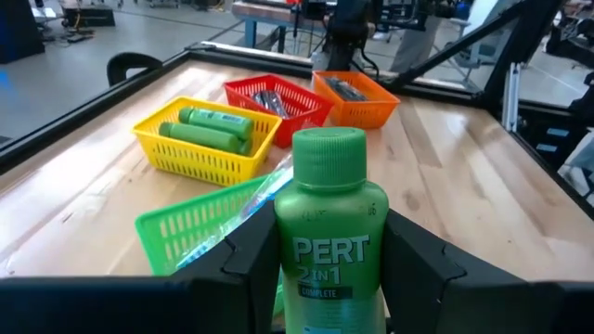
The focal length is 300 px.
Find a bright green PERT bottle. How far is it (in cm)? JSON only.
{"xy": [330, 205], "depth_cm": 8.5}
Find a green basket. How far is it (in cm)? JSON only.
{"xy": [176, 226], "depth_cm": 25.1}
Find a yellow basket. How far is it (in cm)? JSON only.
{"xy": [225, 168], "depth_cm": 33.9}
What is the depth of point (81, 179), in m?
0.339
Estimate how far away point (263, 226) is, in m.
0.083
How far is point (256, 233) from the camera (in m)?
0.078
